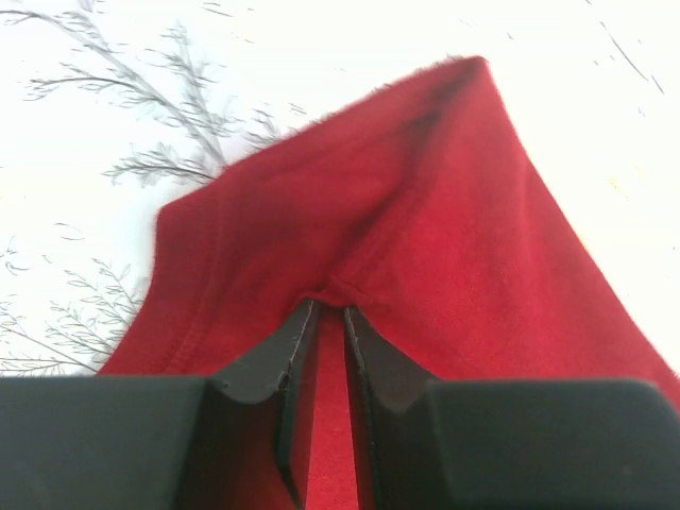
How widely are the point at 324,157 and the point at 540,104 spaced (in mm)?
74

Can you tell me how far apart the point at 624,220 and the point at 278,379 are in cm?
15.0

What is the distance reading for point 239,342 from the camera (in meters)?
0.15

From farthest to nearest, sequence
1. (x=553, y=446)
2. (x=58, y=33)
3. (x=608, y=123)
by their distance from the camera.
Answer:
(x=608, y=123) → (x=58, y=33) → (x=553, y=446)

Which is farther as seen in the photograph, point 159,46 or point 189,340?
point 189,340

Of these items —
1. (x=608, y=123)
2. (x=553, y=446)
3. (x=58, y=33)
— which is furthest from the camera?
(x=608, y=123)

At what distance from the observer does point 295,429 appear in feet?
0.28

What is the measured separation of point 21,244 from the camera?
5.19 inches

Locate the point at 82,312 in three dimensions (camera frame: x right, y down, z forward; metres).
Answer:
(-0.086, 0.019, 0.142)

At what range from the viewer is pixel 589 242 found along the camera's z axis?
0.16 meters

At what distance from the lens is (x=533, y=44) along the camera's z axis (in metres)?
0.13

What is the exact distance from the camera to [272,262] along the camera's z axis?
14.3cm

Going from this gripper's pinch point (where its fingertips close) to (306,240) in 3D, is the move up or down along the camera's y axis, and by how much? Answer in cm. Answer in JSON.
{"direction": "up", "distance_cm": 2.4}

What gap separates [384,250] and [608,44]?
9.8 centimetres

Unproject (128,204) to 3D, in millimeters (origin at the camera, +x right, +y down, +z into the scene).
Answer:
(-65, -17, 132)

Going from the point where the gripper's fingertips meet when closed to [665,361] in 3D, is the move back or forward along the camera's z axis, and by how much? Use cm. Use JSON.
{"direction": "forward", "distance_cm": 3.2}

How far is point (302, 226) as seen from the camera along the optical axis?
140mm

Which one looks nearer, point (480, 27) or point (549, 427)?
point (549, 427)

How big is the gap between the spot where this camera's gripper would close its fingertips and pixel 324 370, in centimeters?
2.8

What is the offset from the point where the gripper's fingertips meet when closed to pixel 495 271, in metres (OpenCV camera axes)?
(0.062, -0.013, 0.005)

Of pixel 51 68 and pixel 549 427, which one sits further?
pixel 51 68

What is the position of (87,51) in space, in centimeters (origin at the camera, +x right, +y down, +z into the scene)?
(-6.9, -5.8, 11.6)

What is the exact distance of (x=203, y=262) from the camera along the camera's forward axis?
140 mm

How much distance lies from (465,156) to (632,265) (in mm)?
87

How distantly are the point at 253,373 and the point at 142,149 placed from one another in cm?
8.4

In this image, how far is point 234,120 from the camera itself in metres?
0.13

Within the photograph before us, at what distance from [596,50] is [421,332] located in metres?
0.11
